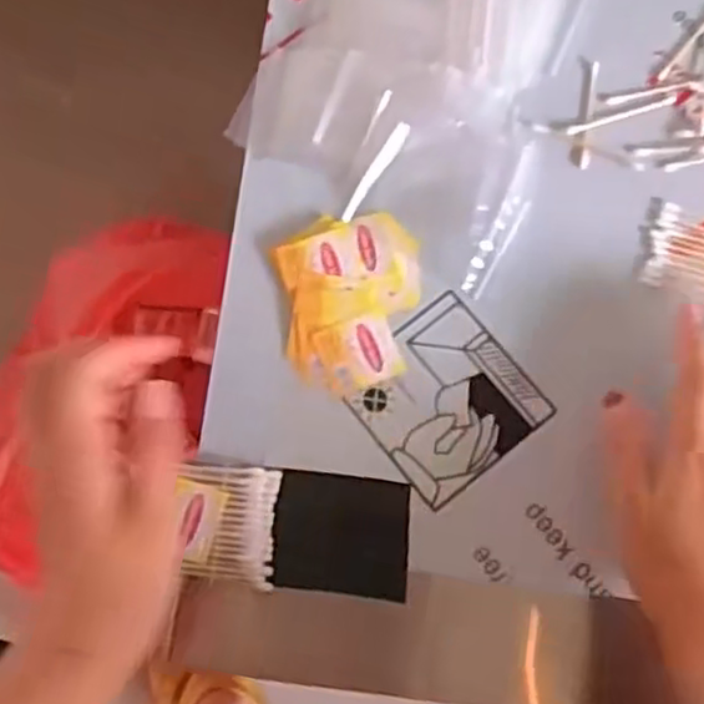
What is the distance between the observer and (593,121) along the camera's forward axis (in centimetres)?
52.3

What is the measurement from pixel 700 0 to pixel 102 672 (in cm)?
51.4

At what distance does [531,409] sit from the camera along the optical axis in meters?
0.487

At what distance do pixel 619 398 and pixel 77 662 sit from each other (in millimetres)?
291

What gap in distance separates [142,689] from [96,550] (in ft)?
1.897

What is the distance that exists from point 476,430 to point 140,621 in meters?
0.211

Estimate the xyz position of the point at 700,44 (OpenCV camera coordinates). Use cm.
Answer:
(21.9, -19.3, 53.4)

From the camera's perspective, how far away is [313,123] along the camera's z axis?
52.1cm

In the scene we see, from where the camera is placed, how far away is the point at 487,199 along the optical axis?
50.5 cm

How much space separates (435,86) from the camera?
0.516 m

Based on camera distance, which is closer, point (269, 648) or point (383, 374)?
point (383, 374)

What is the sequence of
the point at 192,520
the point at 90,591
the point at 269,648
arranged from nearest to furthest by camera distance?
the point at 90,591 → the point at 192,520 → the point at 269,648

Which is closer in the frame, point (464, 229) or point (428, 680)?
point (464, 229)

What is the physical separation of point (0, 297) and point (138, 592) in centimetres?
83.5

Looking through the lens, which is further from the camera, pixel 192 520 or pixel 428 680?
pixel 428 680

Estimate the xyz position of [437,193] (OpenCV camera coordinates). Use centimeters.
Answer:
(5.1, -9.4, 50.8)

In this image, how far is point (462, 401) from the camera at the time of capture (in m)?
0.488

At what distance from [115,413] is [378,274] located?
0.192m

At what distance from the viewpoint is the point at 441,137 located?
0.509 metres

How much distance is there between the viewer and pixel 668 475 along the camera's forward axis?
0.428 metres

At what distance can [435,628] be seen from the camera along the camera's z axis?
2.843ft

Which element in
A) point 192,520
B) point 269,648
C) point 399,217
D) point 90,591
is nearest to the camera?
point 90,591

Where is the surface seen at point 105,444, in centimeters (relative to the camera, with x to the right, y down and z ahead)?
(-10.3, 3.8, 36.1)
